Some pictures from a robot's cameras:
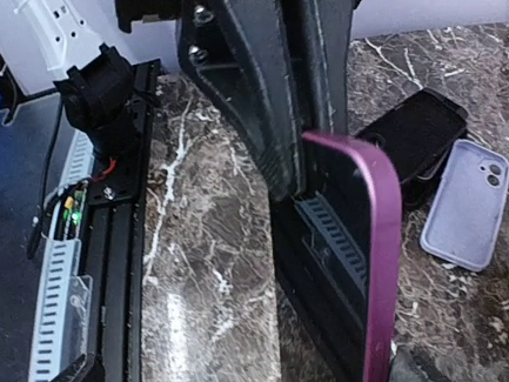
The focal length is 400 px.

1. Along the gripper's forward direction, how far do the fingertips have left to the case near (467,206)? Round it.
27 cm in the pointing direction.
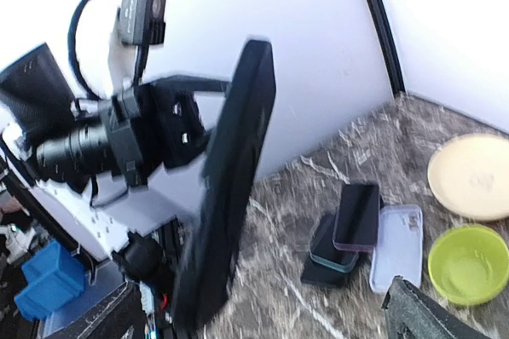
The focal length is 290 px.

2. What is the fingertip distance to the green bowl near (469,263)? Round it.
I estimate 38 cm.
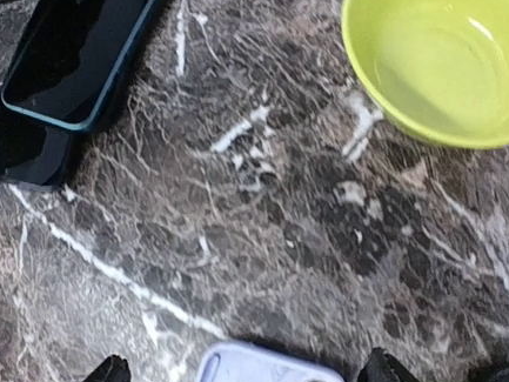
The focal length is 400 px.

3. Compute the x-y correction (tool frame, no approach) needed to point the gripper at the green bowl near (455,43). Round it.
Jog 11 cm to the right and 7 cm up.
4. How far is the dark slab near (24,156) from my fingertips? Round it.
About 20 cm from the dark slab near (24,156).
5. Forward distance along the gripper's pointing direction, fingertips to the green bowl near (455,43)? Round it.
Still 15 cm.
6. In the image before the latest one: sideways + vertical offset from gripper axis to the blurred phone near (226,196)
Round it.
Move the gripper 2 cm to the left and 1 cm up.
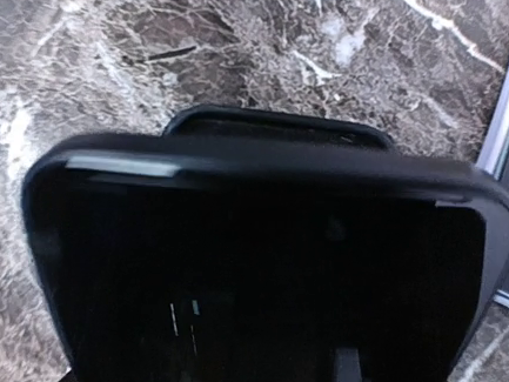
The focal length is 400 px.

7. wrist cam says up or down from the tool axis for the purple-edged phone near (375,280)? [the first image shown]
Camera frame says up.
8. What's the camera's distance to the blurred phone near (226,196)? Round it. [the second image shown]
It's about 13 cm away.
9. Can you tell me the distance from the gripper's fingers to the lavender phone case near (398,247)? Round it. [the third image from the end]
Around 39 cm, I'd say.
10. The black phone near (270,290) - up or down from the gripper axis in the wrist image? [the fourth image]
Direction: up.
